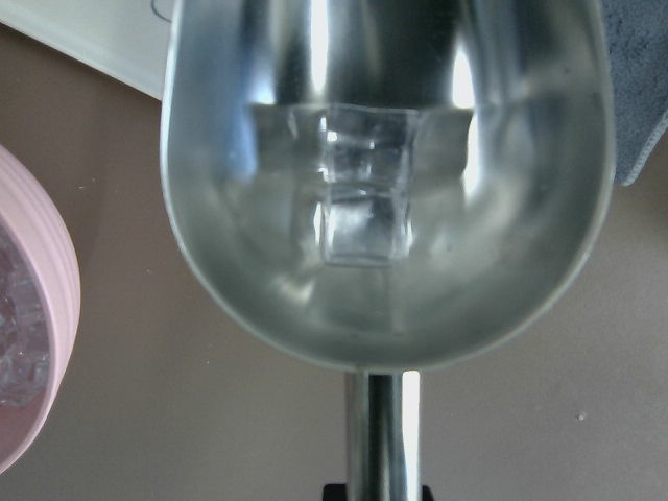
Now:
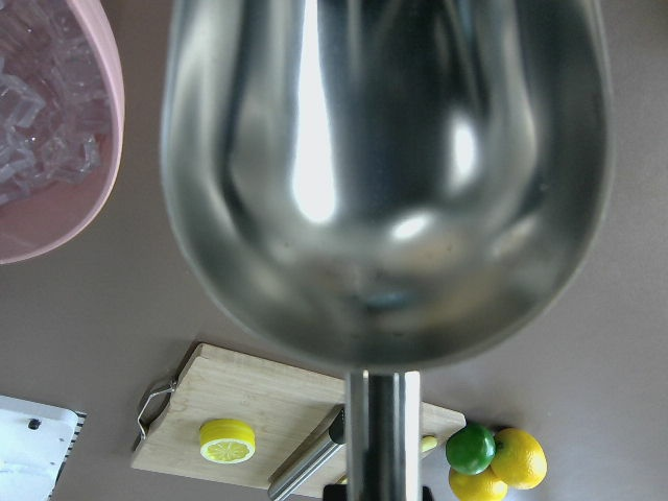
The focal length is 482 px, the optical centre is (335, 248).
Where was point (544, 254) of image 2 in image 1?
moved
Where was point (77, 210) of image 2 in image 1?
[10, 441]
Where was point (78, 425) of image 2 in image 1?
out of view
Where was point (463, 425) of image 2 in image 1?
out of view
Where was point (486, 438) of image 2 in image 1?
out of view
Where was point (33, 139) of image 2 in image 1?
out of view
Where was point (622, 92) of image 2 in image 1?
[616, 284]
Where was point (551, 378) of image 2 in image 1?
out of view
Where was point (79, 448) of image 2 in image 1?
out of view
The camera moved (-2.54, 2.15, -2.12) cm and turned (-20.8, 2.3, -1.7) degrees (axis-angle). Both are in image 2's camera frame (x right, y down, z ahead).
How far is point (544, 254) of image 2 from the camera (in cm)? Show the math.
Match in image 1: it moved, so can't triangulate
Estimated depth ≈ 12.3 cm
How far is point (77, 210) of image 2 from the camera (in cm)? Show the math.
Match in image 1: (10, 441)
Lens distortion: small
Corrected for the turn = (10, 441) rotated by (20.8, -2.3, 1.7) degrees = (2, 250)
Shift in x = 2 - 77 = -75 px
Pixels from centre = 2 - 335 = -333 px
Depth = (focal length × move right - pixels from centre × move ahead) / shift = (482 × (-2.54) - (-333) × (-2.12)) / (-75) = (-1224.28 - 705.96) / (-75) = -1930.24 / (-75) = 25.7 cm
